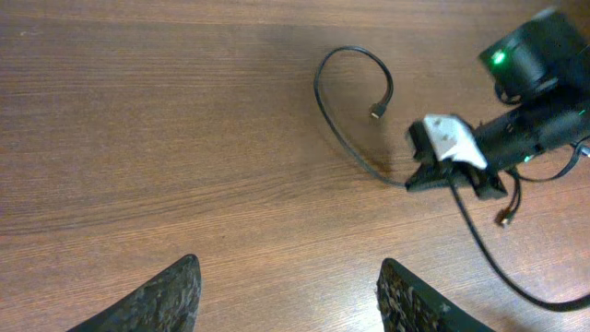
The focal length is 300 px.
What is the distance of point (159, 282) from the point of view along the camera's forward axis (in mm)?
73

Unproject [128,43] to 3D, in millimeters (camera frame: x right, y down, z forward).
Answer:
(-226, -166, 401)

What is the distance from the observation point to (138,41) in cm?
40.5

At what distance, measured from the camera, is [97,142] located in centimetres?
35.4

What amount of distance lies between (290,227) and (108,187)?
22.2 centimetres

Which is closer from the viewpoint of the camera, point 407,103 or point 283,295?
point 283,295

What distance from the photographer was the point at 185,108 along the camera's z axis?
0.396 meters

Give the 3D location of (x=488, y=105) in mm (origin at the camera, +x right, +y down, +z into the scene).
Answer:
(360, -114, 555)

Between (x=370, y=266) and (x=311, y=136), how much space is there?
19.6 cm

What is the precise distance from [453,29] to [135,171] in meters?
0.623

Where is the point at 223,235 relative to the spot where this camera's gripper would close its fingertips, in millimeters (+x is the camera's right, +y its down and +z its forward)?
(-86, 50, 267)

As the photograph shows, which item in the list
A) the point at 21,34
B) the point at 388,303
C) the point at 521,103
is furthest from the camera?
the point at 21,34

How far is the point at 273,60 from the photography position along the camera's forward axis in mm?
455

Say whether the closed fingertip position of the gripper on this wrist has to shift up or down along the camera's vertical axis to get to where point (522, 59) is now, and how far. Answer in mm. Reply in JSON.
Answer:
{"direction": "up", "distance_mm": 135}

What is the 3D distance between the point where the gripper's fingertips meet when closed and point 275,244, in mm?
289

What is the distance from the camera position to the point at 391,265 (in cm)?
8.8

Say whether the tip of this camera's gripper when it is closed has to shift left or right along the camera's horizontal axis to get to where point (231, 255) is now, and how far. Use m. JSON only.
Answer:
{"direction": "left", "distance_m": 0.076}

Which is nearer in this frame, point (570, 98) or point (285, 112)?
point (570, 98)

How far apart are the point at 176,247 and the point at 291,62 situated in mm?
311

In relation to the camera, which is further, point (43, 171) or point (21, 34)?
point (21, 34)

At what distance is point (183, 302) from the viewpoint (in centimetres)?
8.0

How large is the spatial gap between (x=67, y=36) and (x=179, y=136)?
0.635ft

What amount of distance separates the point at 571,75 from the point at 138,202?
1.491 ft

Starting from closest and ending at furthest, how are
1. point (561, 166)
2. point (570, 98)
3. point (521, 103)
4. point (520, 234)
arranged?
1. point (570, 98)
2. point (521, 103)
3. point (520, 234)
4. point (561, 166)

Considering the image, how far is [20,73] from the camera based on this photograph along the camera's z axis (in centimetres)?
35.4

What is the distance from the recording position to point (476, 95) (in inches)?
21.83

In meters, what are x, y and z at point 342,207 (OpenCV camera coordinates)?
(0.065, 0.056, 0.416)
